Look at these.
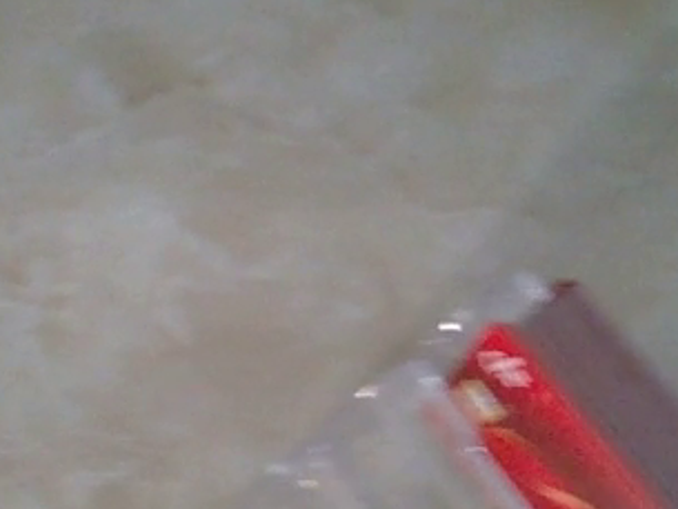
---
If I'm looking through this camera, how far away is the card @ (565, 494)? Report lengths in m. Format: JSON {"result_m": 0.204}
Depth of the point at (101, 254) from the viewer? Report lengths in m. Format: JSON {"result_m": 0.310}
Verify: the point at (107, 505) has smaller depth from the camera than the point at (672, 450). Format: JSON {"result": false}
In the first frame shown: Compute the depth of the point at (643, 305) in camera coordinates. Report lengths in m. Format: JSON {"result_m": 0.270}
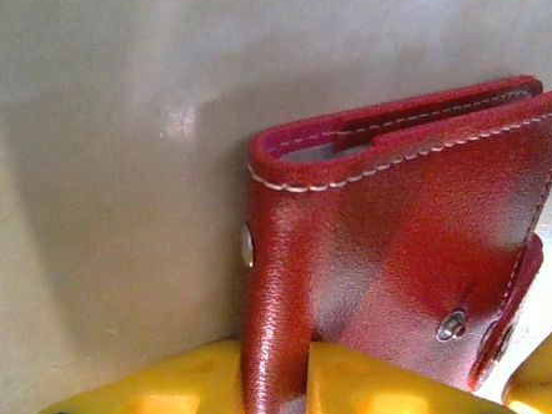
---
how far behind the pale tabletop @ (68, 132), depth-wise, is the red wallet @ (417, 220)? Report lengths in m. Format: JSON {"result_m": 0.028}
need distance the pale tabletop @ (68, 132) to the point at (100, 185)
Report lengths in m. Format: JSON {"result_m": 0.008}
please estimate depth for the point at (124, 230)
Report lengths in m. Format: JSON {"result_m": 0.066}
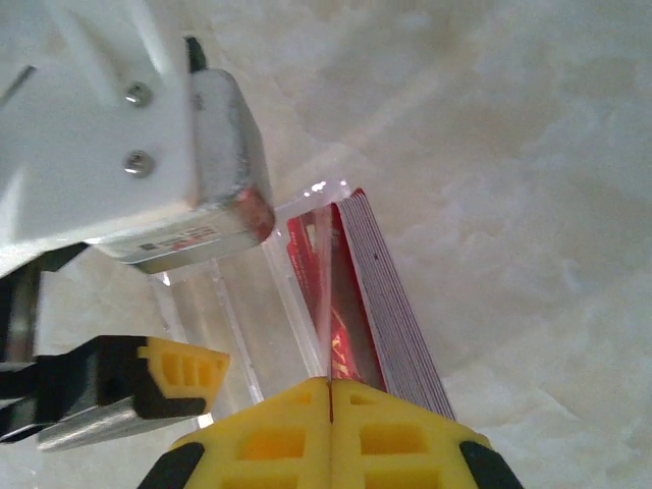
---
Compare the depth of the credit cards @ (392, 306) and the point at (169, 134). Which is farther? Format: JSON {"result": "credit cards @ (392, 306)"}
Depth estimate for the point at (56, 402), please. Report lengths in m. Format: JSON {"result_m": 0.118}
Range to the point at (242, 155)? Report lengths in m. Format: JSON {"result_m": 0.085}
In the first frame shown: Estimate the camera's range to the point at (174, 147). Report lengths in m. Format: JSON {"result_m": 0.315}
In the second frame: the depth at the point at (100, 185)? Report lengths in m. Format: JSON {"result_m": 0.061}
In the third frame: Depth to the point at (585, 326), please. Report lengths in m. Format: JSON {"result_m": 0.195}
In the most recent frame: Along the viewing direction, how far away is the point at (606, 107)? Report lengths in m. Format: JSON {"result_m": 0.205}
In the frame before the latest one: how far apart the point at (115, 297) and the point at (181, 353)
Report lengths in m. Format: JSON {"result_m": 0.019}
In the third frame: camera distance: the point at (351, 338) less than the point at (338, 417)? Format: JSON {"result": false}
